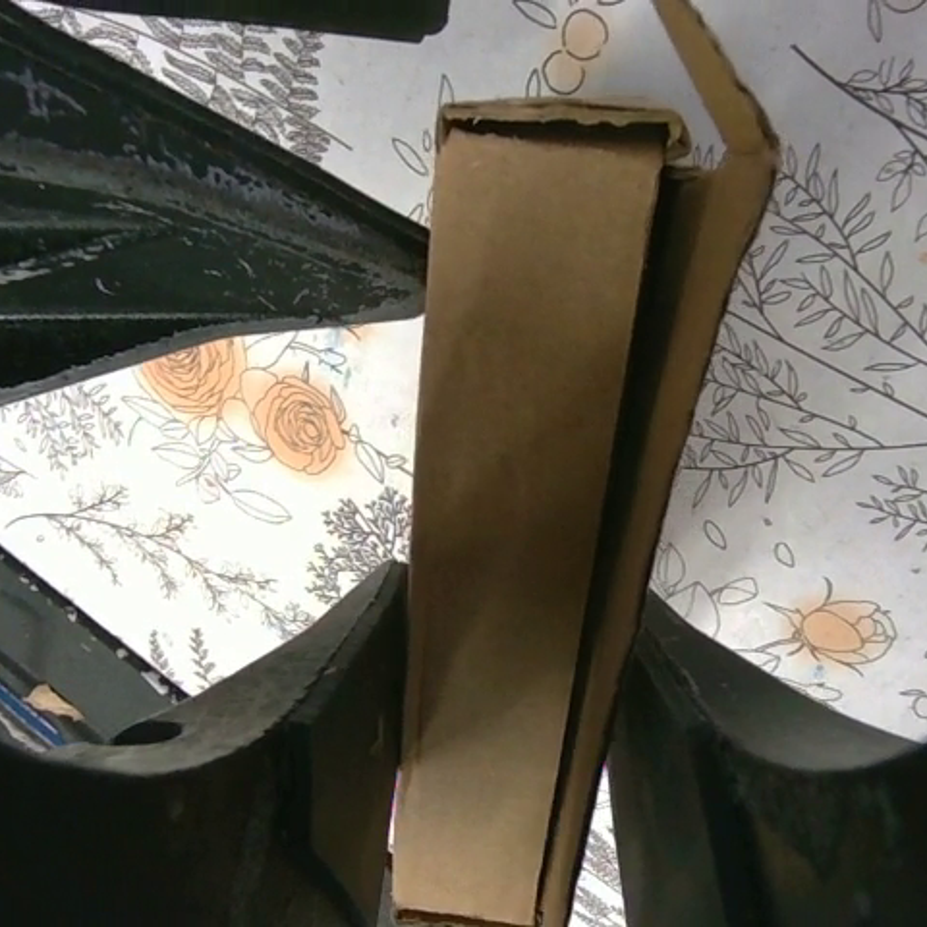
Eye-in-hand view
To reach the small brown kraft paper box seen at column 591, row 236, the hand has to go right.
